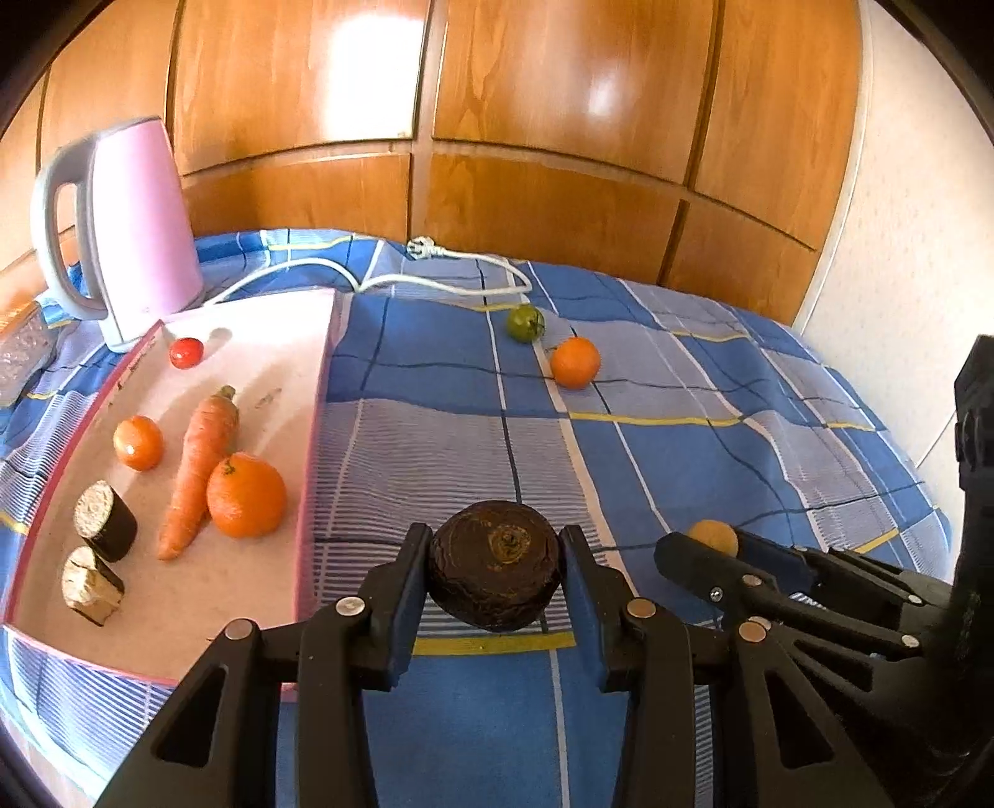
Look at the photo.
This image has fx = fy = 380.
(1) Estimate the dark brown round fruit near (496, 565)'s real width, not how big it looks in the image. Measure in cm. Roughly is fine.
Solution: The real width of the dark brown round fruit near (496, 565) is roughly 4 centimetres.
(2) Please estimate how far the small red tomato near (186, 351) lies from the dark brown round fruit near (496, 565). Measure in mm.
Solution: The distance of the small red tomato near (186, 351) from the dark brown round fruit near (496, 565) is about 293 millimetres.
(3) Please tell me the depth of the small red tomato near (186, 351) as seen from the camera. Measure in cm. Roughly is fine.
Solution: From the lens, the small red tomato near (186, 351) is about 23 centimetres away.
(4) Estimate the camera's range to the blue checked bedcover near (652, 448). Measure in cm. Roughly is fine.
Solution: In this image, the depth of the blue checked bedcover near (652, 448) is roughly 24 centimetres.
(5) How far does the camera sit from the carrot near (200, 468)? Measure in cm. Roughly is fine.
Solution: Measured from the camera, the carrot near (200, 468) is 15 centimetres away.
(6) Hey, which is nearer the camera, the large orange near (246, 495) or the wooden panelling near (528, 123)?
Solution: Of the large orange near (246, 495) and the wooden panelling near (528, 123), the lower depth value goes to the large orange.
